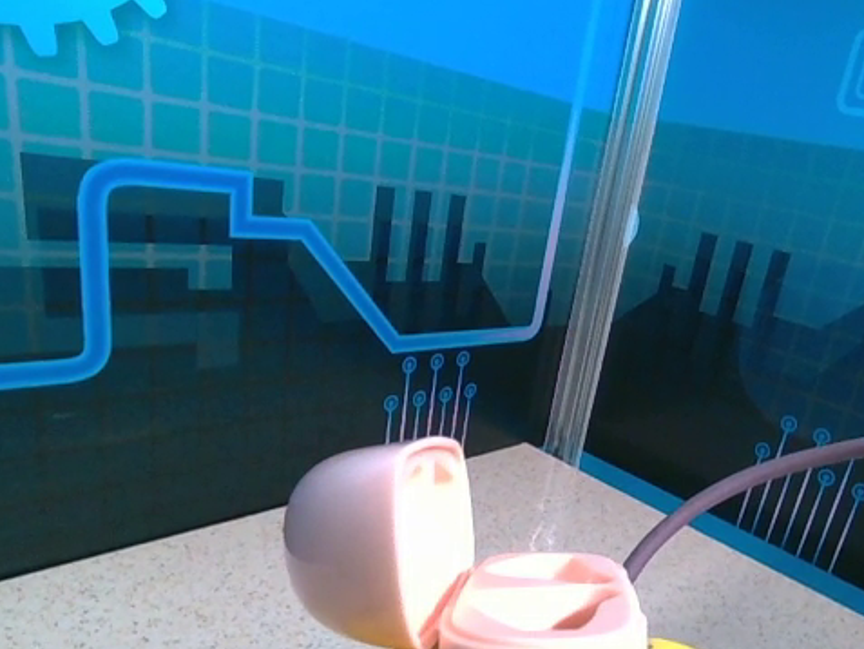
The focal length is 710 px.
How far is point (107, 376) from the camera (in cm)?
50.7
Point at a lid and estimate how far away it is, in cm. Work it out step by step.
Position in the image: (377, 528)
Opposite edges: (371, 448), (389, 647)
Span in pixels = √((389 - 371)² + (647 - 448)²) = 200 px
True span ≈ 2.1 cm
Depth = focal length × true span / span in pixels = 710 × 2.1 / 200 = 7.5 cm
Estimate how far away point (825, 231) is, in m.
0.699
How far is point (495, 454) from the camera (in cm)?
85.8
